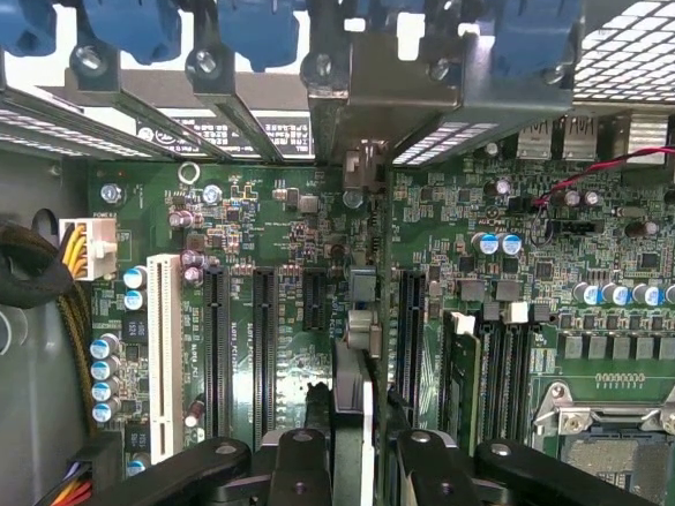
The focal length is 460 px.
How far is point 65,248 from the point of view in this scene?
0.160 metres

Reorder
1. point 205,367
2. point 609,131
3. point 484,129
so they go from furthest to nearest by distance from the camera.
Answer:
point 205,367 > point 609,131 > point 484,129

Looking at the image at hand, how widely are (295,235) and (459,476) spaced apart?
123mm

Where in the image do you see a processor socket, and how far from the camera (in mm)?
(615, 439), 201 mm

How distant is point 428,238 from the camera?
0.632ft

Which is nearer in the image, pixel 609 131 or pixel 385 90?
pixel 385 90

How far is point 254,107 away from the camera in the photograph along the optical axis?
0.095 meters

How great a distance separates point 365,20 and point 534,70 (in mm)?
30

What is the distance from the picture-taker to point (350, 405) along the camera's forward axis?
0.423 ft

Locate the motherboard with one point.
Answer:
(287,221)

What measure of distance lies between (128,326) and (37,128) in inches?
3.86

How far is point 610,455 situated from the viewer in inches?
7.92

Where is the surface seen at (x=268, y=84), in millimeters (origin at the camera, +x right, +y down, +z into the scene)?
(-13, -31, 85)

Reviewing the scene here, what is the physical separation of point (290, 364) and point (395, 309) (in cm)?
5.1

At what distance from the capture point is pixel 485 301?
0.637 ft

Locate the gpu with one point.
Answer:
[351,370]

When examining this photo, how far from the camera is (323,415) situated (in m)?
0.125

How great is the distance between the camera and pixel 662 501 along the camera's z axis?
204 mm

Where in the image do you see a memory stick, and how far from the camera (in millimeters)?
[460, 370], 184 millimeters

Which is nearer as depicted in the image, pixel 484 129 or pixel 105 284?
pixel 484 129

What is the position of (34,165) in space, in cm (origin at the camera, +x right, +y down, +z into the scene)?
(-11.0, -3.2, 16.2)
